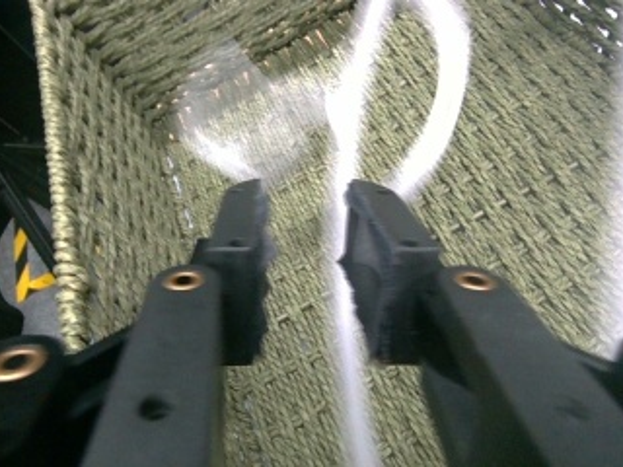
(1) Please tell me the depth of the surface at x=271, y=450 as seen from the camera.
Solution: 0.197 m
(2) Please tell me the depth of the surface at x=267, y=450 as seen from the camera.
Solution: 0.197 m
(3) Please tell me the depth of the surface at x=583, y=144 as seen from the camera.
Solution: 0.225 m
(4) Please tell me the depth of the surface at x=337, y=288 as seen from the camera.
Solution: 0.223 m
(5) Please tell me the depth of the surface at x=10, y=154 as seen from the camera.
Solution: 1.072 m
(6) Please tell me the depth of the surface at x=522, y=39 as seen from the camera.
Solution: 0.262 m
